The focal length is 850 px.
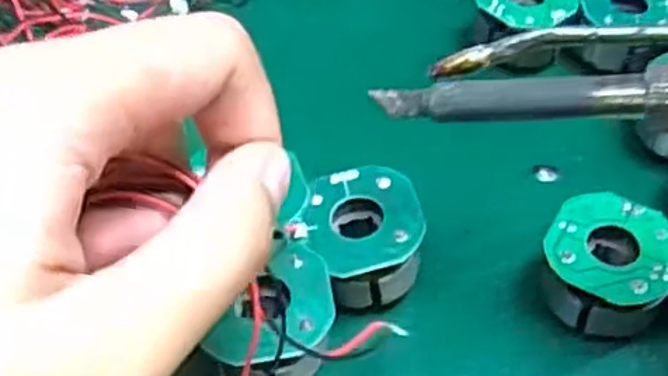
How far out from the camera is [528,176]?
0.796 feet

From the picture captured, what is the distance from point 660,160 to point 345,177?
97mm

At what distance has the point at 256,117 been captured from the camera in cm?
15.7

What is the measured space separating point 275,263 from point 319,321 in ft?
0.059

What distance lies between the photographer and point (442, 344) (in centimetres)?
20.3

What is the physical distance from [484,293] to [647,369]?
0.042 m

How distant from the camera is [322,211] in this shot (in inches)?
8.07

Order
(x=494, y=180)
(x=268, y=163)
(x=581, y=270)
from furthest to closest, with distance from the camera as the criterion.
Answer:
(x=494, y=180) → (x=581, y=270) → (x=268, y=163)

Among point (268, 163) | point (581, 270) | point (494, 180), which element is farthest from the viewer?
point (494, 180)

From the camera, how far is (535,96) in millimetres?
158

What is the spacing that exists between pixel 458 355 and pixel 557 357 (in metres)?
0.024

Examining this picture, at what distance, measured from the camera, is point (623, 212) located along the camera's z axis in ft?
0.667

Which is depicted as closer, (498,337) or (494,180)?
(498,337)

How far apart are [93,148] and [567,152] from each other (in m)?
0.160

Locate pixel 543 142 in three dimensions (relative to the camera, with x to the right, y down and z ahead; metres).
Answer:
(0.063, -0.014, 0.252)

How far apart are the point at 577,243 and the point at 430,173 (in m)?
0.055

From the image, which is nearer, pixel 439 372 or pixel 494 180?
pixel 439 372

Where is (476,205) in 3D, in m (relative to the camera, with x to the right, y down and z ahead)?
(0.039, 0.005, 0.234)

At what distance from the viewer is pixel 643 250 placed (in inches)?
7.73

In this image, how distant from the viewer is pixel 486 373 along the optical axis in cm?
19.9

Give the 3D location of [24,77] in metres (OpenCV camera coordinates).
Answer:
(-0.045, -0.016, 0.125)

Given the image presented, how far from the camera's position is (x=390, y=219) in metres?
0.201

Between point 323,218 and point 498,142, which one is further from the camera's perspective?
point 498,142
